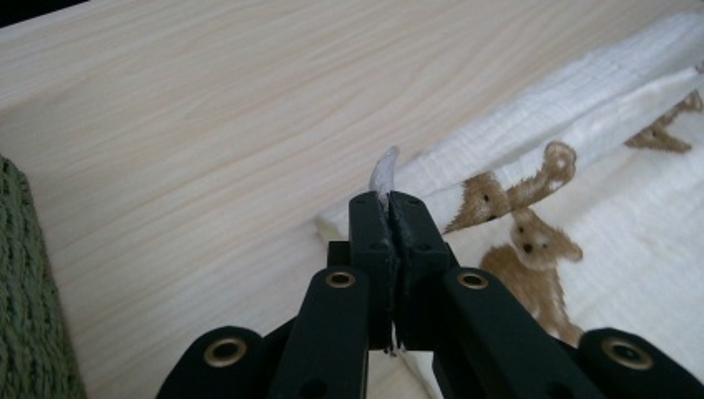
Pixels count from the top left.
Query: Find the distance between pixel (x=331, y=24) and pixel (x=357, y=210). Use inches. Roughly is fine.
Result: approx. 9 inches
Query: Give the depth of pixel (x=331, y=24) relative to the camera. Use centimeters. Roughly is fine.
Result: approx. 29 centimeters
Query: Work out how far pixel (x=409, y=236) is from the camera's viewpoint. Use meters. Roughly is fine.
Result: approx. 0.08 meters
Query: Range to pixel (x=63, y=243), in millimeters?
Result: approx. 193 millimeters
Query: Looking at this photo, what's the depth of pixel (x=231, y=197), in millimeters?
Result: approx. 207 millimeters
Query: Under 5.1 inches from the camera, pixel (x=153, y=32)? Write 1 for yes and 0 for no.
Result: 0
